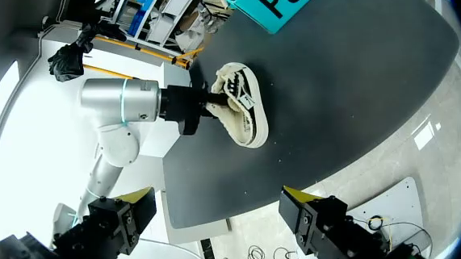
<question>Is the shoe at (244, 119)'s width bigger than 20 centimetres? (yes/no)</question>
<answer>No.</answer>
